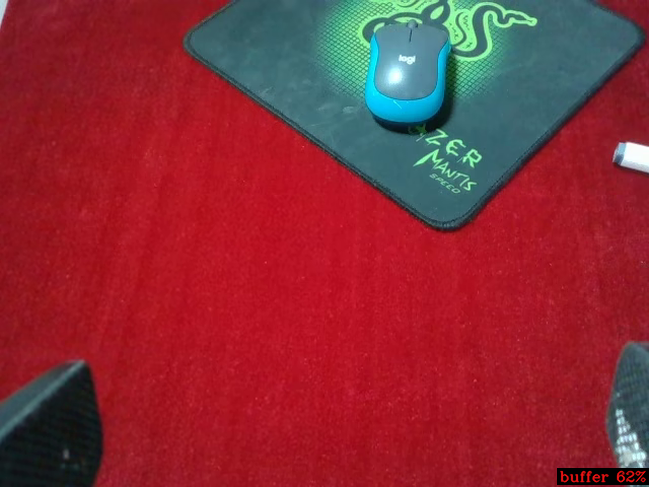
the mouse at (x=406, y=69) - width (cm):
5.4
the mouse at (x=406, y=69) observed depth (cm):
41.8
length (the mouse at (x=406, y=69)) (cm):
7.6
